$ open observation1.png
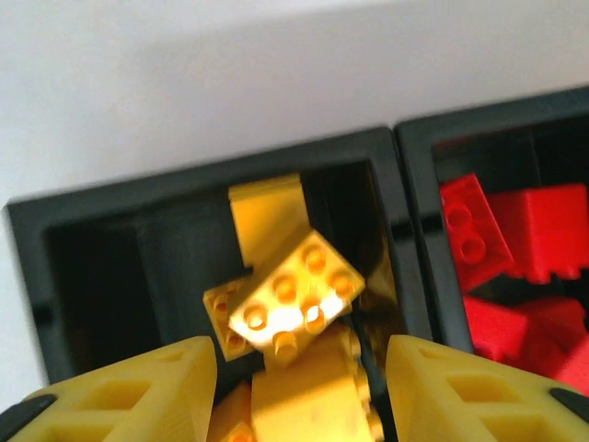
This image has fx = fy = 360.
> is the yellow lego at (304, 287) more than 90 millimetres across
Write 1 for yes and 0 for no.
0
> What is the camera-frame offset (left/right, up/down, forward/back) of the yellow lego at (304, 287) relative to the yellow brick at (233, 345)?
Right by 30 millimetres; up by 29 millimetres; back by 18 millimetres
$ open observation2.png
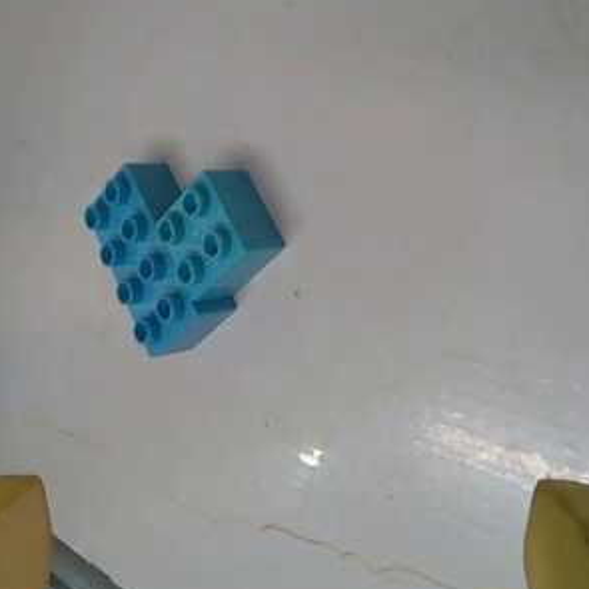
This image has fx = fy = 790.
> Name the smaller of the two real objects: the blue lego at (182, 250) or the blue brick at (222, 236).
The blue brick
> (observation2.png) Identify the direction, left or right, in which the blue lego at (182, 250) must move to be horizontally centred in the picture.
Right
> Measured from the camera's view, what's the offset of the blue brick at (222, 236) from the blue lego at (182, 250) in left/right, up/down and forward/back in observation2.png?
Right by 14 millimetres; up by 5 millimetres; back by 16 millimetres
